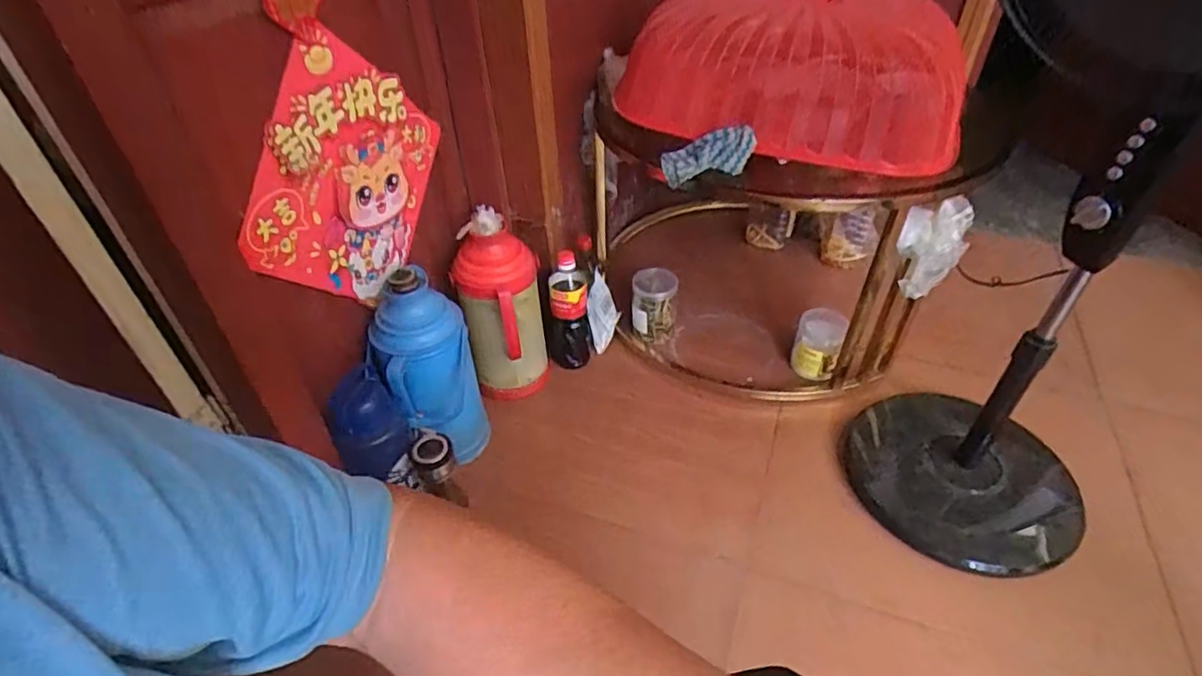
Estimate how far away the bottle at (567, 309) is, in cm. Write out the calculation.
Opposite edges: (569, 249), (571, 369)
Real size ≈ 24.3 cm
Apparent size = √((571 - 569)² + (369 - 249)²) = 120 px
Focal length ≈ 600 px
Depth = focal length × real size / apparent size = 600 × 24.3 / 120 = 121.5 cm
